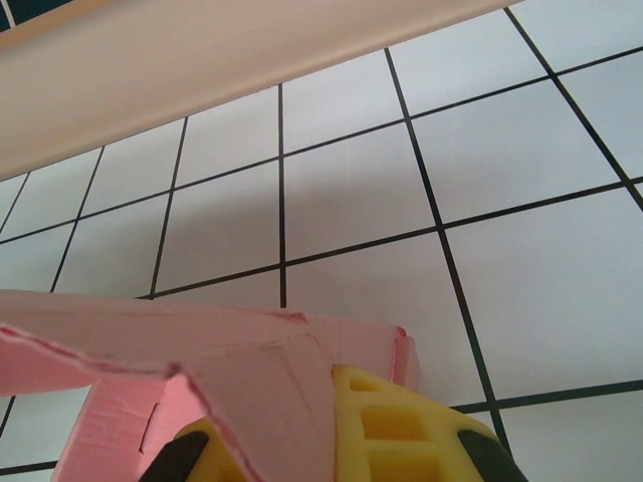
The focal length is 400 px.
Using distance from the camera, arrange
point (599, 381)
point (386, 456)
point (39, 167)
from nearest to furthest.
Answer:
point (386, 456) < point (599, 381) < point (39, 167)

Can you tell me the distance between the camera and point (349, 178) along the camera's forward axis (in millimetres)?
277

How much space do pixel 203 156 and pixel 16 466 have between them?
25.1cm

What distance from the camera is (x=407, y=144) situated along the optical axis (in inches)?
10.90

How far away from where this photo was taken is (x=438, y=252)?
22.5 centimetres

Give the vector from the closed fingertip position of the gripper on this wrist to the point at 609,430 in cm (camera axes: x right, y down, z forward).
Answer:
(11.4, 4.0, 6.5)

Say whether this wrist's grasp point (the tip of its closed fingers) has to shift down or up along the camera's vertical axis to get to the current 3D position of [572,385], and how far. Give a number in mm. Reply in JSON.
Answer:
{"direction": "down", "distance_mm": 26}

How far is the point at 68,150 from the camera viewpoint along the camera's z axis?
43.4 centimetres

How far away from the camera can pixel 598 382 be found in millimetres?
168

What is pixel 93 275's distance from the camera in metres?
0.31

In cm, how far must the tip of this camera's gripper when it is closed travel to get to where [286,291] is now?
15.2

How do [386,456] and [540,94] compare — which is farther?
[540,94]

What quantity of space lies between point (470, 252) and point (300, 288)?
3.94 inches

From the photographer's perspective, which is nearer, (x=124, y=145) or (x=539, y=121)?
(x=539, y=121)

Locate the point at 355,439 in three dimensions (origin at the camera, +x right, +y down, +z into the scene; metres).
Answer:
(0.005, 0.030, 0.062)

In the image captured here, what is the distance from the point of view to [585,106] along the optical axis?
9.67 inches

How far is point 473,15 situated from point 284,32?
0.544ft

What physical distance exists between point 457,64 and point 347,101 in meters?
0.09

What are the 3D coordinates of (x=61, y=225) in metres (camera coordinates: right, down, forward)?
(-0.238, -0.018, 0.361)

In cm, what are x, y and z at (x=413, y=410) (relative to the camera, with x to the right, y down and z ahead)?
(1.6, 2.9, 7.1)

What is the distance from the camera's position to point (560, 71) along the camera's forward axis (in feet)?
0.88

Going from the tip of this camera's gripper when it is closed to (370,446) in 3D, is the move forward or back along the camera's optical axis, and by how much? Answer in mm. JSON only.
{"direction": "back", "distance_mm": 33}

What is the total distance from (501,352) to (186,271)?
20.6 cm

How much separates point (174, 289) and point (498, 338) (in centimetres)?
20.5

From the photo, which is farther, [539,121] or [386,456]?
[539,121]

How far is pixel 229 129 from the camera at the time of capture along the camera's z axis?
355 millimetres

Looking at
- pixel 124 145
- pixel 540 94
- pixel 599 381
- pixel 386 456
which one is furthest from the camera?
pixel 124 145
